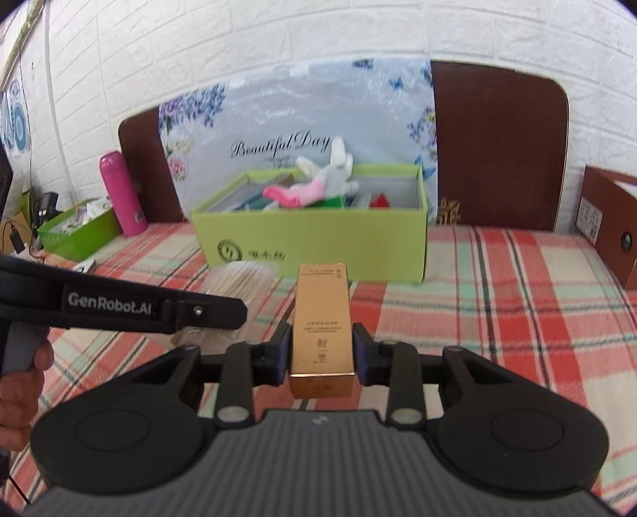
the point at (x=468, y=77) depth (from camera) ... 0.305 metres
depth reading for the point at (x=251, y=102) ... 0.410 metres
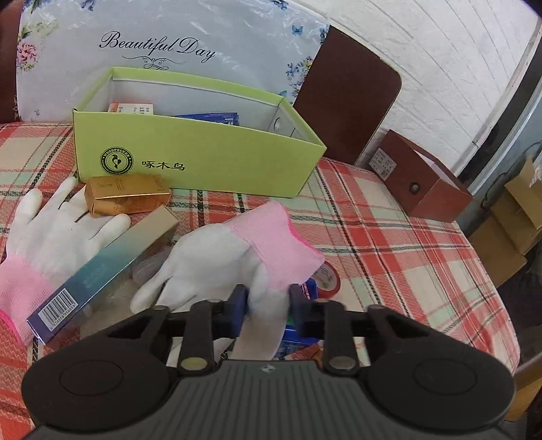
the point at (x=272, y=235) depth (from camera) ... 0.162 metres
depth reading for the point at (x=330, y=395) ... 0.049 metres
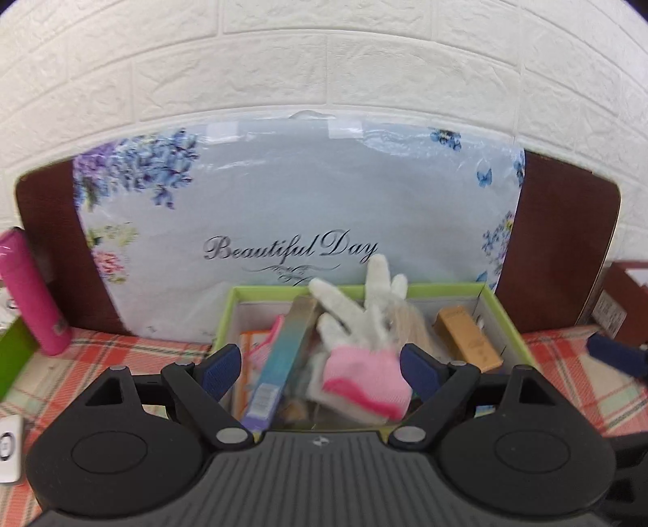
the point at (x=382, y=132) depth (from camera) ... 0.234 metres
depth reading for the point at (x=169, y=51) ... 0.202 metres
